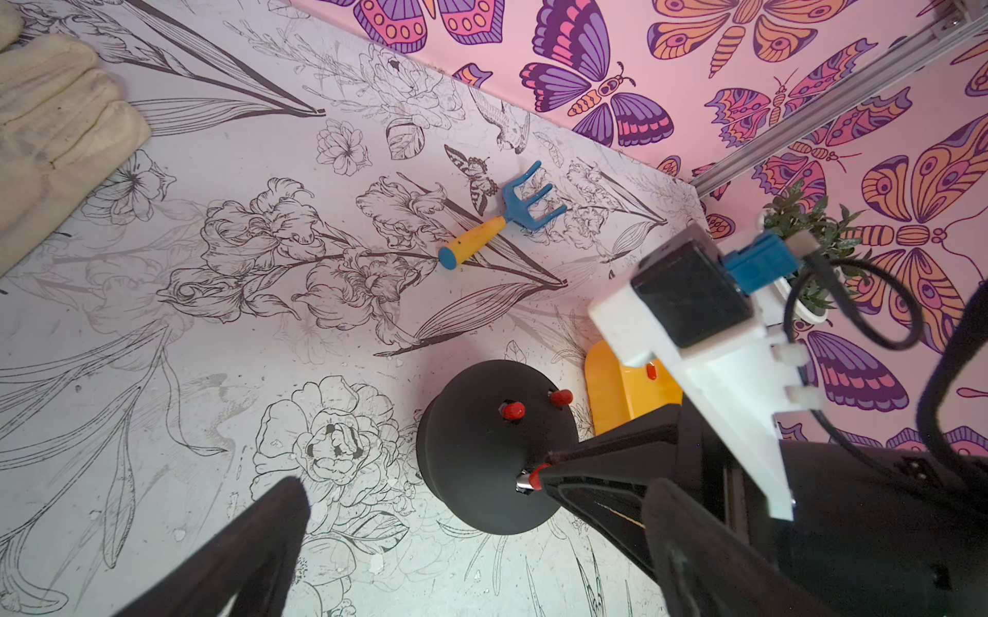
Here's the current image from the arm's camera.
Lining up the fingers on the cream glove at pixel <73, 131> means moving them twenty-nine centimetres left and eight centimetres up.
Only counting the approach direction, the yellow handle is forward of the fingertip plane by twenty-eight centimetres.
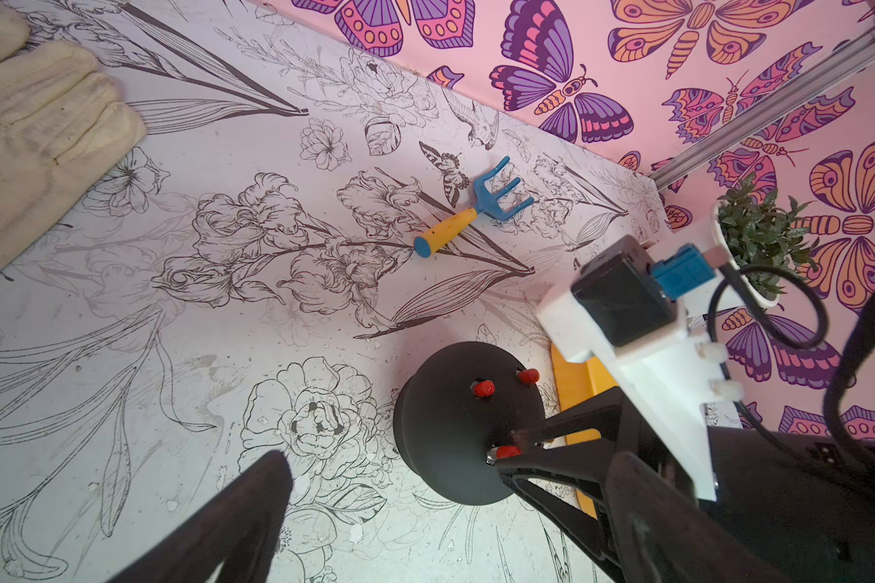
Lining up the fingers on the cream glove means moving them twenty-nine centimetres left and eight centimetres up.
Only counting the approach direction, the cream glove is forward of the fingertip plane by twenty-one centimetres.
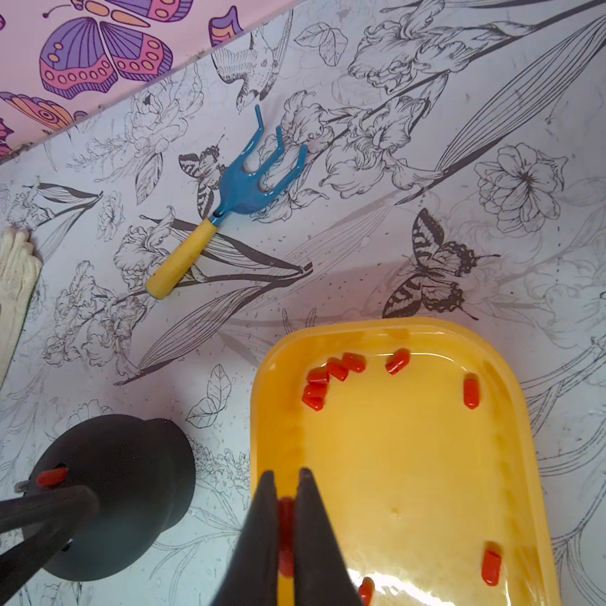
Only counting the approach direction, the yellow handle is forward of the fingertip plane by twenty-eight centimetres.
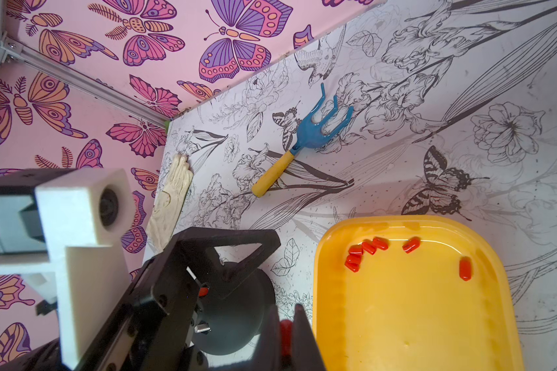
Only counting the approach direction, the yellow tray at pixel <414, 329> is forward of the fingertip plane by nine centimetres.
